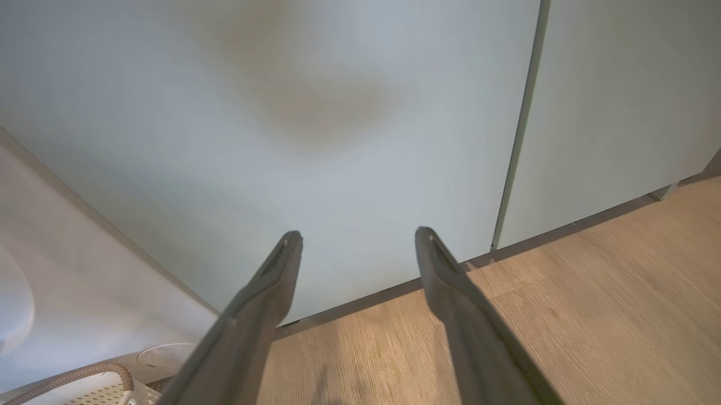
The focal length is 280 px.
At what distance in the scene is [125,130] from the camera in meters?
0.197

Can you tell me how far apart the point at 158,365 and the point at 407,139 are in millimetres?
510

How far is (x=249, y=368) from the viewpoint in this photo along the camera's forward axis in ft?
0.218

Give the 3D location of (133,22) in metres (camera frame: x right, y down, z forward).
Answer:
(-0.135, -0.109, 0.159)

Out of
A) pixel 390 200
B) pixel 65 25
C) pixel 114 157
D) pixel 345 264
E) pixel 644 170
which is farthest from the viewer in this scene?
pixel 644 170

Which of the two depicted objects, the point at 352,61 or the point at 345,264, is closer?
the point at 352,61

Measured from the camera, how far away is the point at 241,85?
199 millimetres

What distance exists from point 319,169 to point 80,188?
194mm

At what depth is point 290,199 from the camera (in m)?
0.277

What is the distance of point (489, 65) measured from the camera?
0.240 metres

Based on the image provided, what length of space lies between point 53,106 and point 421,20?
26.2cm

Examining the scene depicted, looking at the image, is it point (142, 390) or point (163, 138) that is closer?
point (163, 138)

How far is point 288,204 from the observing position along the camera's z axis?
0.922ft

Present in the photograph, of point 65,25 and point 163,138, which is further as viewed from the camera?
point 163,138

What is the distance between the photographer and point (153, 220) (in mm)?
252

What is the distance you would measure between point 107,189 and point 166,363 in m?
0.351

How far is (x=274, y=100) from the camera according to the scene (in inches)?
8.35

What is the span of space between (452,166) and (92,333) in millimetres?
489

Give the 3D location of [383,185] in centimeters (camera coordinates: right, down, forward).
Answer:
(2.8, -1.7, 29.8)

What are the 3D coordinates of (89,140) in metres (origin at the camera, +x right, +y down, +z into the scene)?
(-0.196, -0.045, 0.194)

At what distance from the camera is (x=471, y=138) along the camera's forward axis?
0.288m

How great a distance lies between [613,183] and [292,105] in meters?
0.496

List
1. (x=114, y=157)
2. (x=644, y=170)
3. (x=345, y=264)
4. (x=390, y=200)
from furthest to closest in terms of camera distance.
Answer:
(x=644, y=170)
(x=345, y=264)
(x=390, y=200)
(x=114, y=157)
